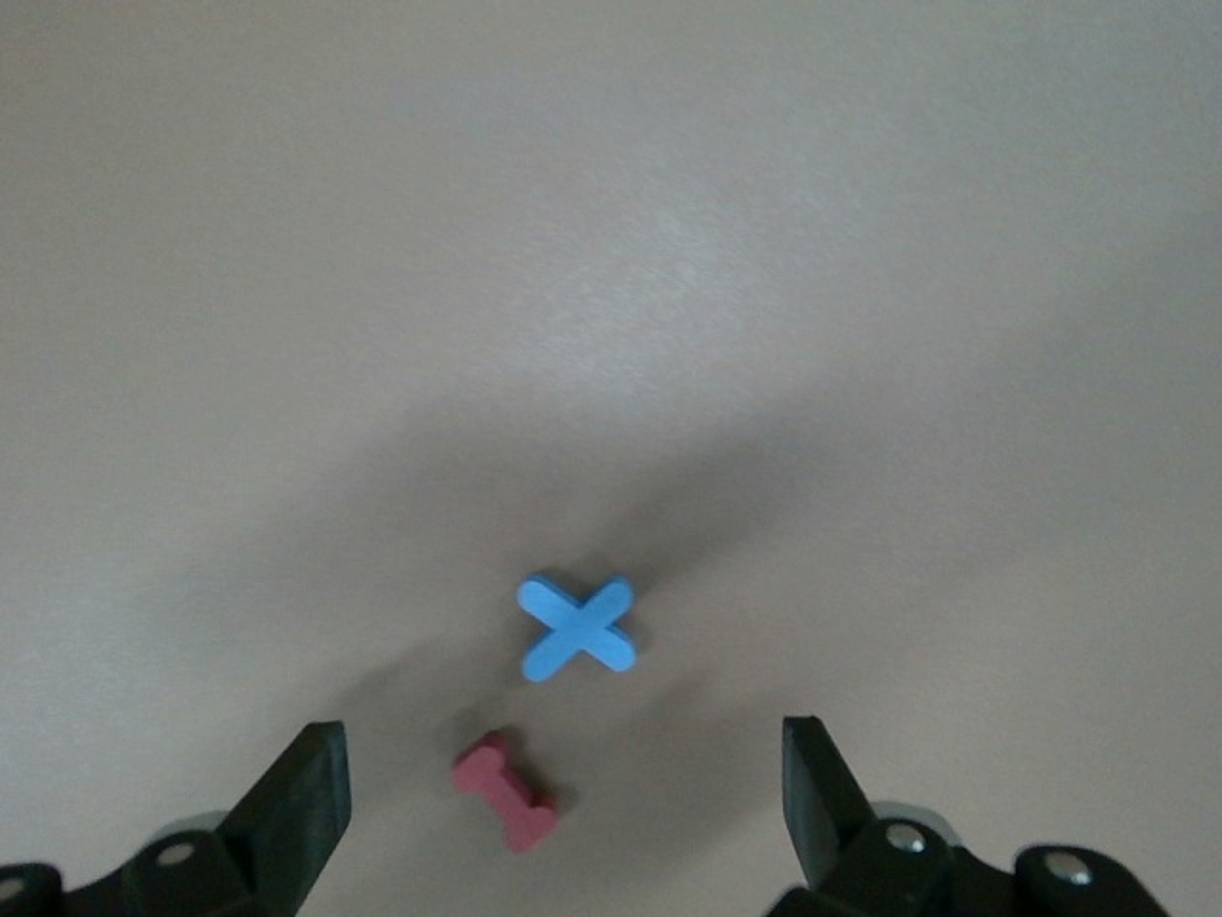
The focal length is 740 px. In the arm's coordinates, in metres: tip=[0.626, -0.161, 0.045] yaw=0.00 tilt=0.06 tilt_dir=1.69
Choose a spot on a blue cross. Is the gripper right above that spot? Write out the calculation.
Blue cross: at (581, 629)
Spot straight below the gripper: (577, 658)
Gap right in the picture ~ 0.001 m
Gap up in the picture ~ 0.011 m
Picture right, in the arm's axes = (cos(yaw), sin(yaw)) = (cos(0.00), sin(0.00)) = (1.000, 0.000)
Picture up, in the arm's axes = (-sin(yaw), cos(yaw)) = (0.000, 1.000)
Move = gap right * picture right + gap up * picture up = 0.001 * (1.000, 0.000) + 0.011 * (0.000, 1.000) = (0.001, 0.011) m
Target = tip + move = (0.626, -0.161) + (0.001, 0.011) = (0.627, -0.150) m
Distance to move = sqrt(0.001**2 + 0.011**2) = 0.011 m
Lined up (within 0.02 m)? 0.011 < 0.02, so yes
